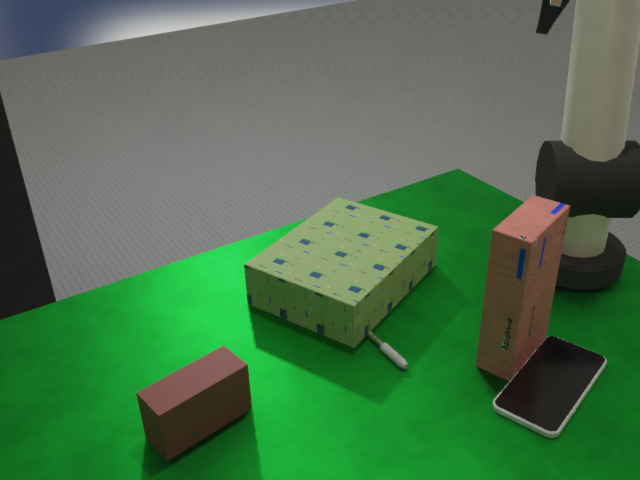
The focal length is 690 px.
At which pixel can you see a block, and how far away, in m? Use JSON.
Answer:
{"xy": [195, 401], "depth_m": 0.667}

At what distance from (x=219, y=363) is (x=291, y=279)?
0.162 m

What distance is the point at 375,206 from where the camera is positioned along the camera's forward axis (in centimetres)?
110.7

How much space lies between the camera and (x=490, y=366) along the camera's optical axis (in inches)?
30.09

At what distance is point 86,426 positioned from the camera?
0.713 m

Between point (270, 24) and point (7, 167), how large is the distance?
12.967ft

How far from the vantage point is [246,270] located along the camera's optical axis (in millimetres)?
860

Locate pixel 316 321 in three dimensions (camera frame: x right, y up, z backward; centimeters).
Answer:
(-0.4, -9.7, -82.7)

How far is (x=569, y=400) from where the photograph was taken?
2.358 ft

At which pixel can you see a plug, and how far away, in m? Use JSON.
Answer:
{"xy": [389, 351], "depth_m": 0.789}

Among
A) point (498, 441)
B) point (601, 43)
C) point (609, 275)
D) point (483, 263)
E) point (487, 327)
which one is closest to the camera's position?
point (498, 441)

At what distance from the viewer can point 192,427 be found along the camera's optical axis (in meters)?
0.678

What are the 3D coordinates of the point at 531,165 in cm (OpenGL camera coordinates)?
(90.9, 32.0, -298.1)

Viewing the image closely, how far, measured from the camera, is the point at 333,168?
299.8 centimetres

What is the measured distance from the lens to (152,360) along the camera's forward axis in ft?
2.622

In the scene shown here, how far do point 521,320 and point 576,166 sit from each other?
234 millimetres

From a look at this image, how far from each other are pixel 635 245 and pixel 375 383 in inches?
76.92

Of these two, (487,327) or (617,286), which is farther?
(617,286)

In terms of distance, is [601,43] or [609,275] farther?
[609,275]
